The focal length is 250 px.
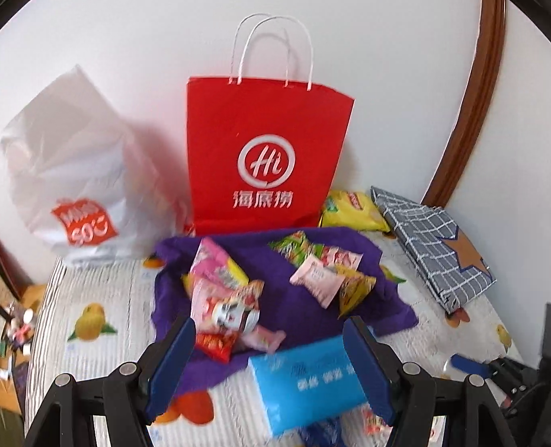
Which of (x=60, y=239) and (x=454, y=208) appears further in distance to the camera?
(x=454, y=208)

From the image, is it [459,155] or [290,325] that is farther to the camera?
[459,155]

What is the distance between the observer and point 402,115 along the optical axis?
1.585ft

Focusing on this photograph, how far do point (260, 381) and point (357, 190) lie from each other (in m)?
0.51

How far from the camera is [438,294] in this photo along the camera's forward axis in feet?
1.24

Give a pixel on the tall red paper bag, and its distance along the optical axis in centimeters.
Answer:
[266, 157], 34.9 centimeters

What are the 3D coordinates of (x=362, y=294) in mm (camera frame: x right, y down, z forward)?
(123, 97, 320)

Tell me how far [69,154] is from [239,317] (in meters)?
0.27

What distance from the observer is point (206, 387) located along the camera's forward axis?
22.7 cm

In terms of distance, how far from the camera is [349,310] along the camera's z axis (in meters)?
0.33

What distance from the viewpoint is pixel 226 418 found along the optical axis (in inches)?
8.08

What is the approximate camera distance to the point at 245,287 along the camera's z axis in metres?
0.25

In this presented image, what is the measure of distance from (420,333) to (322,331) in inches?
6.99

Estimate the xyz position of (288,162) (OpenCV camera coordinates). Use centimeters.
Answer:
(1.9, -9.2, 36.2)

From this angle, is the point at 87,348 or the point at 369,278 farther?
the point at 369,278

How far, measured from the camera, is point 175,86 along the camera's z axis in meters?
0.33

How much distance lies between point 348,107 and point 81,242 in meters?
0.44

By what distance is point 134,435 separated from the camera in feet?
0.12
